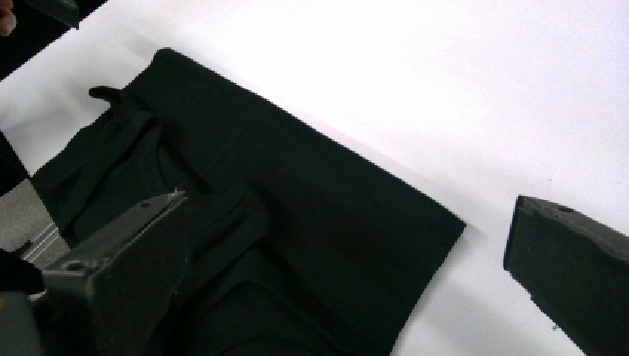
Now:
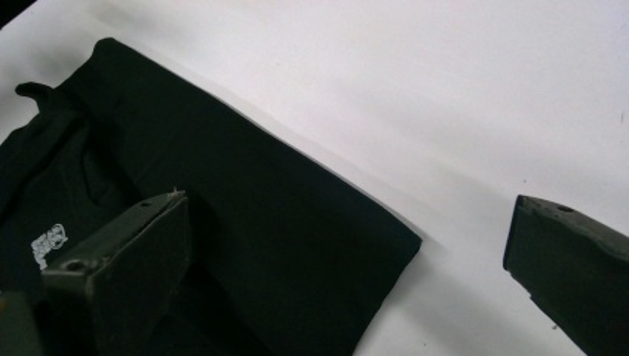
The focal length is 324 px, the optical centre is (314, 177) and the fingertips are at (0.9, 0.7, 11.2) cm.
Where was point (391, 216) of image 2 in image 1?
[435, 206]
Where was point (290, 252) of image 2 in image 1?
[349, 235]
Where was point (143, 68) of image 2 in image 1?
[201, 76]
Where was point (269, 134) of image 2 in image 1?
[324, 136]
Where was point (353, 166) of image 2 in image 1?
[399, 164]
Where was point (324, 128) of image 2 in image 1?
[371, 131]
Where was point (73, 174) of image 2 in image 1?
[150, 166]
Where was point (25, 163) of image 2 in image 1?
[107, 156]
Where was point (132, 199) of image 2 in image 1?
[204, 189]
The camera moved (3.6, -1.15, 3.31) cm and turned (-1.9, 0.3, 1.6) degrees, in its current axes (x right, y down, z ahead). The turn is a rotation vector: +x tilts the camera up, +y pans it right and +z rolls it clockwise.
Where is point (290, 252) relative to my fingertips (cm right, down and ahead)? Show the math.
In image 1: (349, 235)
Lens distortion: small
Corrected for the turn = (349, 235) rotated by (1.9, -0.3, -1.6) degrees = (349, 223)
Disparity in x = 349 - 290 = 59 px
Pixels from centre = 349 - 314 = 35 px
Depth = (focal length × move right - pixels from centre × move ahead) / disparity = (324 × 3.6 - 35 × 3.31) / 59 = (1166.4 - 115.85) / 59 = 1050.55 / 59 = 17.8 cm
Right of the camera = (x - centre x) × depth / focal length = (290 - 314) × 17.8 / 324 = -1.3 cm
Down from the camera = (y - centre y) × depth / focal length = (252 - 177) × 17.8 / 324 = 4.1 cm
Offset = (right, down, depth) - fingertips = (-1.3, 4.1, 17.8) - (0.9, 0.7, 11.2) = (-2.2, 3.4, 6.6) cm
Would closing now pinch that exact spot? no
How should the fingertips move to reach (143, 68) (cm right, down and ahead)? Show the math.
In image 1: (201, 76)
Lens distortion: small
Corrected for the turn = (201, 76) rotated by (1.9, -0.3, -1.6) degrees = (195, 67)
Disparity in x = 195 - 143 = 52 px
Pixels from centre = 195 - 314 = -119 px
Depth = (focal length × move right - pixels from centre × move ahead) / disparity = (324 × 3.6 - (-119) × 3.31) / 52 = (1166.4 - (-393.89)) / 52 = 1560.29 / 52 = 30.0 cm
Right of the camera ≈ -16.0 cm
Down from the camera ≈ -10.2 cm
Offset = (right, down, depth) - fingertips = (-16.0, -10.2, 30.0) - (0.9, 0.7, 11.2) = (-16.9, -10.9, 18.8) cm
Would closing now pinch that exact spot? no
